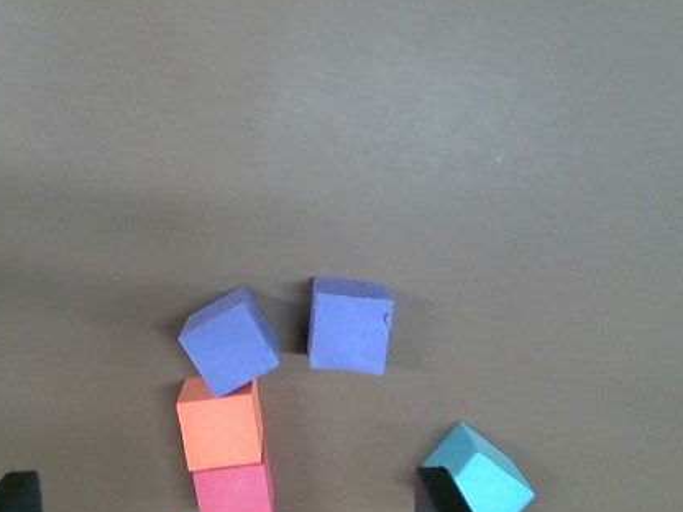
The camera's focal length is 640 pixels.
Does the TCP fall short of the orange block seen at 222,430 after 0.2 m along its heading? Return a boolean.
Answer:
True
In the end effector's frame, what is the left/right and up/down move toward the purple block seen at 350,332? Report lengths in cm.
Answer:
Right by 7.5 cm, down by 4.5 cm.
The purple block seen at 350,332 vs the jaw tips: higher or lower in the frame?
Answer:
Higher.
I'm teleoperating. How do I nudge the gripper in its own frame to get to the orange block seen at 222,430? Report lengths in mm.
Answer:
Left by 25 mm, down by 128 mm, forward by 332 mm.
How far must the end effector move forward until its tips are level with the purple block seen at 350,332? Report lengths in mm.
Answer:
Approximately 324 mm.
